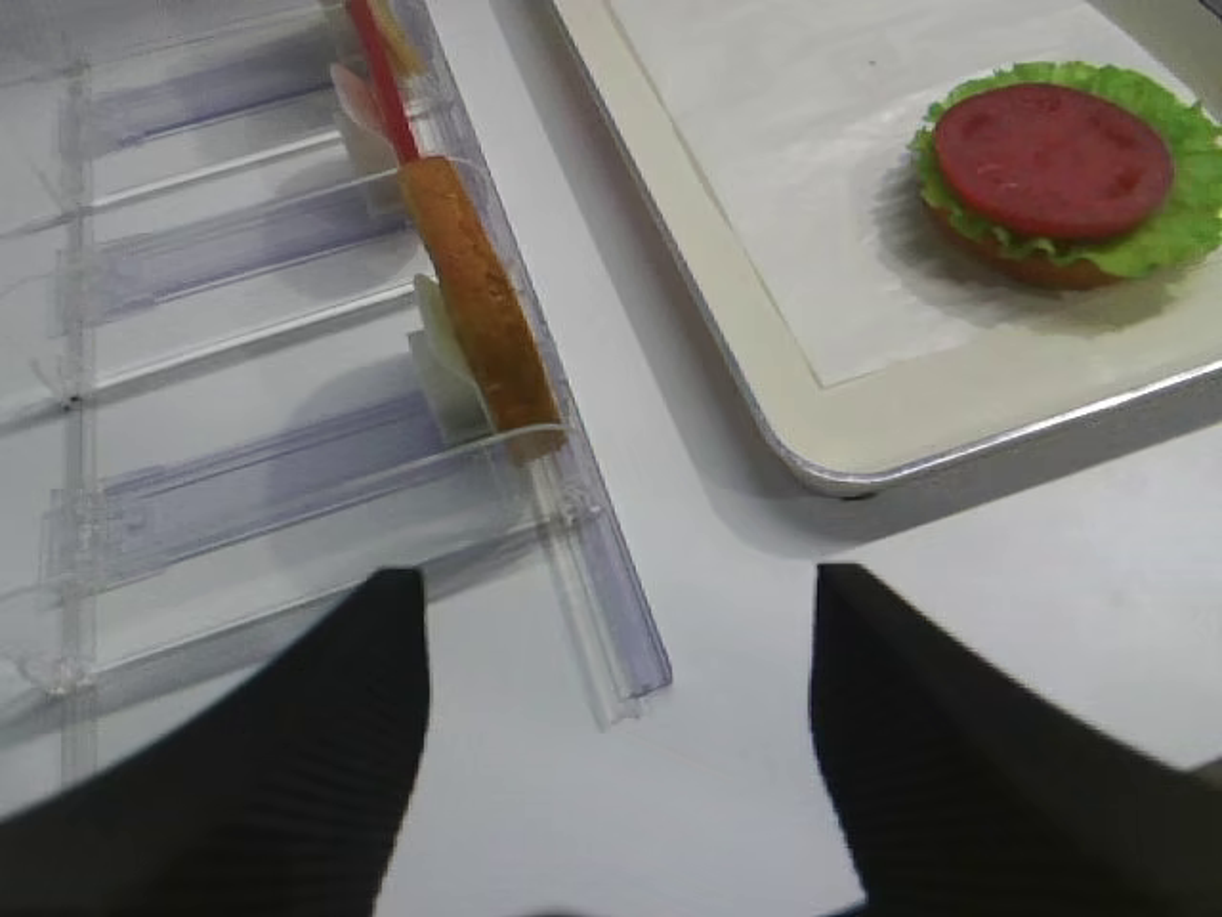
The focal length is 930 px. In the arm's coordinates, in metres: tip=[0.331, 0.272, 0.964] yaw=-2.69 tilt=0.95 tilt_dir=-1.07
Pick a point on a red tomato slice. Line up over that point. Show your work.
Red tomato slice: at (1051, 161)
Going straight down, the gripper lands at: (656, 841)
Offset right in the picture ≈ 0.152 m
Offset up in the picture ≈ 0.219 m
Picture right, in the arm's axes = (cos(yaw), sin(yaw)) = (cos(-2.69), sin(-2.69)) = (-0.900, -0.436)
Picture up, in the arm's axes = (-sin(yaw), cos(yaw)) = (0.436, -0.900)
Move = offset right × picture right + offset up × picture up = 0.152 × (-0.900, -0.436) + 0.219 × (0.436, -0.900) = (-0.041, -0.263) m
New position = tip + move = (0.331, 0.272) + (-0.041, -0.263) = (0.290, 0.009) m
Length of the move = √((-0.041)² + (-0.263)²) = 0.266 m
Lined up already (within 0.02 m)? 0.266 ≥ 0.02, so no
